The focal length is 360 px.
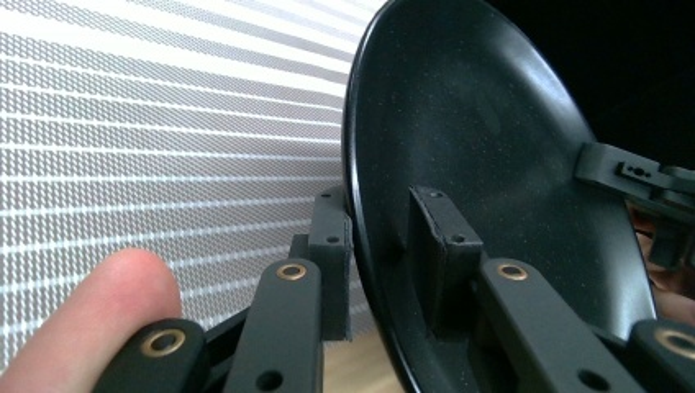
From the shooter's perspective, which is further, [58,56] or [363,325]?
[363,325]

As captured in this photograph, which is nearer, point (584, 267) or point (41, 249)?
point (41, 249)

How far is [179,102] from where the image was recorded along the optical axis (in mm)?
177

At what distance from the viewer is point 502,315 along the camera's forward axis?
60mm

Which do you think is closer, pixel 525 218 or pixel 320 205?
pixel 320 205

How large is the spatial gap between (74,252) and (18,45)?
3.52 inches

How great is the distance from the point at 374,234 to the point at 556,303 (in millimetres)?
48

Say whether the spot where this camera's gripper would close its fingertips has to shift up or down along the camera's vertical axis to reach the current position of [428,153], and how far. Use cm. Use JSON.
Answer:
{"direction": "up", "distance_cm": 2.8}

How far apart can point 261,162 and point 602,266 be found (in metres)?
0.20

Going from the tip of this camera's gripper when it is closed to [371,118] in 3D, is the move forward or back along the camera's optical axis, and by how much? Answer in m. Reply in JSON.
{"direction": "forward", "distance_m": 0.025}

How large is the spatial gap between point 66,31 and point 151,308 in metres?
0.16

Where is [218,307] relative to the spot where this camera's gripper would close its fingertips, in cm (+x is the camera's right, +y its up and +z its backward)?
(-6.5, -4.0, -4.0)

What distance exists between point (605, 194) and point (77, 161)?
27.3 cm

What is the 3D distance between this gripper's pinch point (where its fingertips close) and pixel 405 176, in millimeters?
39

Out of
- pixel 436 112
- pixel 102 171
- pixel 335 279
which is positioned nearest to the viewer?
pixel 335 279

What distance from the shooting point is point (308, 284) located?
0.07 metres

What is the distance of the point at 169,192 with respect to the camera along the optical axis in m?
0.16

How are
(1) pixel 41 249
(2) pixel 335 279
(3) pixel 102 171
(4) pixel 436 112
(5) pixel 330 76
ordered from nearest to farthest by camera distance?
(2) pixel 335 279 → (1) pixel 41 249 → (3) pixel 102 171 → (4) pixel 436 112 → (5) pixel 330 76

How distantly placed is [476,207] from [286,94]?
13.4cm

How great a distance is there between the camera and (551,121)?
218mm

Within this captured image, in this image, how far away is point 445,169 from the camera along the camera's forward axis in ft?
0.55

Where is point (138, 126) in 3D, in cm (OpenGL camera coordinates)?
(-9.5, 3.2, -16.1)

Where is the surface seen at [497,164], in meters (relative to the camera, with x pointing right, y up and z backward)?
(0.080, 0.017, -0.189)

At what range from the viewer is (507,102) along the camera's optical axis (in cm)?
20.8

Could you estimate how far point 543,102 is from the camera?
21.9cm

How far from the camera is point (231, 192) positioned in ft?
0.58

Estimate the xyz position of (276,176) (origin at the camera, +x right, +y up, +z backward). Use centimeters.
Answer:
(-4.0, 1.2, -19.7)
